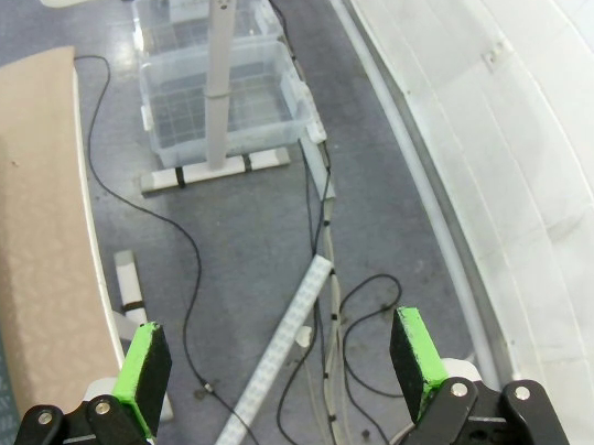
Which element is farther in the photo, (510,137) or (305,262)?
(305,262)

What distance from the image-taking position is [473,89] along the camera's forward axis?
1118 mm

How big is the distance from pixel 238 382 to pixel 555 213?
1021 mm

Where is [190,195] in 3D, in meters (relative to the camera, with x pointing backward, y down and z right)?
(-1.273, -0.088, -0.347)

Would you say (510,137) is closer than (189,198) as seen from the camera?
Yes

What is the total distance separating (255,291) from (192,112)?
0.662m

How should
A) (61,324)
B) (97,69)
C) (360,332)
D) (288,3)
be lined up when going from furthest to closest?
(288,3) > (97,69) > (360,332) > (61,324)

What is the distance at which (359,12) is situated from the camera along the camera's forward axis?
161.3cm

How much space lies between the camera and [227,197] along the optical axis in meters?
1.297

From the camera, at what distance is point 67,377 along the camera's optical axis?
27.8 cm

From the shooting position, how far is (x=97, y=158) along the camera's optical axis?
1253 mm

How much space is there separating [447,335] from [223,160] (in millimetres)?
954

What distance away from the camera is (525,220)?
1050mm

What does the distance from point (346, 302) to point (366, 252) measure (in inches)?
7.17

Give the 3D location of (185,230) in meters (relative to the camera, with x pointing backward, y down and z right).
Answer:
(-1.234, 0.026, -0.351)

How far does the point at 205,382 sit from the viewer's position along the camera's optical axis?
109.5 centimetres

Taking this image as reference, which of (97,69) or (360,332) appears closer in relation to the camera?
(360,332)

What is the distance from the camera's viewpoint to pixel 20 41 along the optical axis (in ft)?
4.427

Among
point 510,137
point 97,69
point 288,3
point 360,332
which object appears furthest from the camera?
point 288,3

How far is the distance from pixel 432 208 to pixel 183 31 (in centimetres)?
121.8

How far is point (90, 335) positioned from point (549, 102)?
107.1 centimetres

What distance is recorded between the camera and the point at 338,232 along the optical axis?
1.325 meters

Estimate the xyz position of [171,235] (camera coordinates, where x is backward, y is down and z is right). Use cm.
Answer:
(-122.1, 4.0, -39.4)
